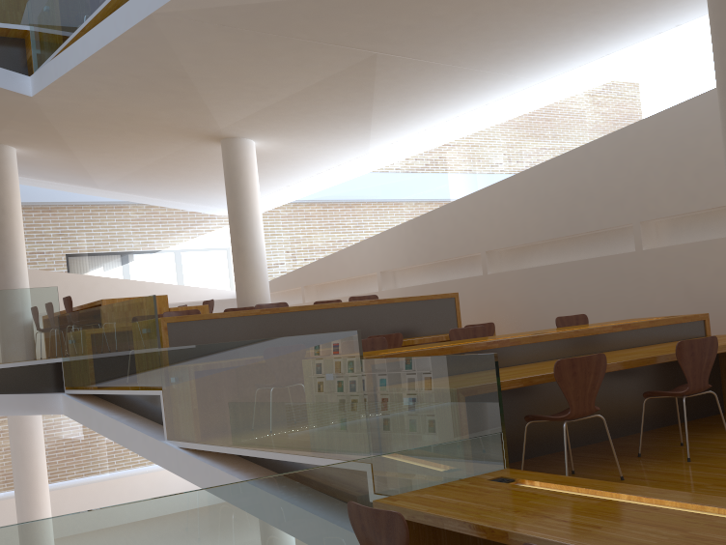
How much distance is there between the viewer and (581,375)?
442cm

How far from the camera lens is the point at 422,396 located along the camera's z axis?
4469 mm

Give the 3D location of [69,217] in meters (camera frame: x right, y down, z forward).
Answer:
(-4.74, -0.88, 14.07)

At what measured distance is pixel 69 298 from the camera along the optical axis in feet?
32.2

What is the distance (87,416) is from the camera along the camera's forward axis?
857 cm

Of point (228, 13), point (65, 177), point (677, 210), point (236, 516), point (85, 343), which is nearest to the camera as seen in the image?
point (236, 516)

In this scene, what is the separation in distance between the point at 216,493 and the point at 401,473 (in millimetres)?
837

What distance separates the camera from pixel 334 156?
1174 cm

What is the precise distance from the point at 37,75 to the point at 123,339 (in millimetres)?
3258

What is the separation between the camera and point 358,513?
311cm

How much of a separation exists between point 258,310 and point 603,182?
11.4 feet

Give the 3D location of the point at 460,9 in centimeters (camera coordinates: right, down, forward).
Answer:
(77, -209, 688)

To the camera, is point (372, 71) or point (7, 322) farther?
point (7, 322)

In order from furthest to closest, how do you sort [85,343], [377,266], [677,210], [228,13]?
1. [377,266]
2. [85,343]
3. [677,210]
4. [228,13]

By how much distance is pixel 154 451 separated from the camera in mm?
7260

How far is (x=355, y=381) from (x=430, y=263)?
5.95 meters

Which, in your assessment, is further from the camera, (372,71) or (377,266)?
(377,266)

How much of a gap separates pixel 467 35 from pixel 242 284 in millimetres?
4661

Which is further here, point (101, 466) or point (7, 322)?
point (101, 466)

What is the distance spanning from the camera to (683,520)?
2742 millimetres

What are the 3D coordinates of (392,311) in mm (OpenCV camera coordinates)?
(293, 389, 8463)

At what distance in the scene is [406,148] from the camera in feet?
36.3

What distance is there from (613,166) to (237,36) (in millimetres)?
3613
